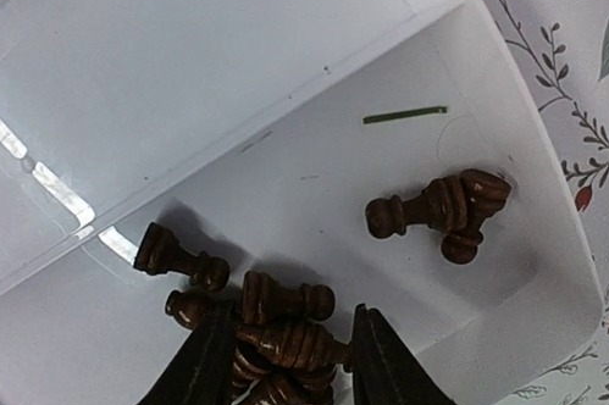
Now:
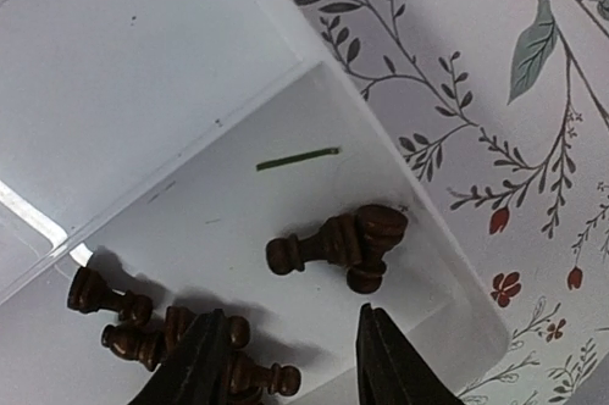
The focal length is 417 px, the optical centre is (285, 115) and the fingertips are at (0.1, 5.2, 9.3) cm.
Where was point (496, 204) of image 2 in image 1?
[581, 181]
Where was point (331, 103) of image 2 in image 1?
[445, 59]
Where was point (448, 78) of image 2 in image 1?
[548, 49]
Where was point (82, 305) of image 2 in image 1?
[151, 266]
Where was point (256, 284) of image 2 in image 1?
[349, 249]
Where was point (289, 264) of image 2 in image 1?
[391, 226]
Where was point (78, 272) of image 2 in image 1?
[149, 228]
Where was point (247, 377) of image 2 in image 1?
[327, 352]
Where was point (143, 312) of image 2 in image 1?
[219, 277]
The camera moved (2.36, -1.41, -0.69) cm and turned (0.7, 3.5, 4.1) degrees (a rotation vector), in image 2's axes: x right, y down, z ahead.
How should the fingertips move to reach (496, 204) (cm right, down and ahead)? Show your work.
Same point in image 1: (581, 181)
Lens distortion: too large to triangulate
Depth ~ 13.2 cm
Right of the camera ~ 7.4 cm
Down from the camera ~ 3.1 cm
From the fingertips = (right, down, depth) - fingertips = (7.4, 3.1, 13.2) - (0.1, 5.2, 9.3) = (7.3, -2.1, 3.9) cm
If I closed now, would that point be between the fingertips? no
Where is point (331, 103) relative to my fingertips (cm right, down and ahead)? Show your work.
Same point in image 1: (445, 59)
Lens distortion: too large to triangulate
Depth ~ 12.4 cm
Right of the camera = (x - centre x) * depth / focal length = (331 - 285) * 12.4 / 417 = 1.4 cm
Down from the camera = (y - centre y) * depth / focal length = (103 - 115) * 12.4 / 417 = -0.4 cm
From the fingertips = (right, down, depth) - fingertips = (1.4, -0.4, 12.4) - (0.1, 5.2, 9.3) = (1.3, -5.6, 3.1) cm
If I closed now, would that point be between the fingertips? no
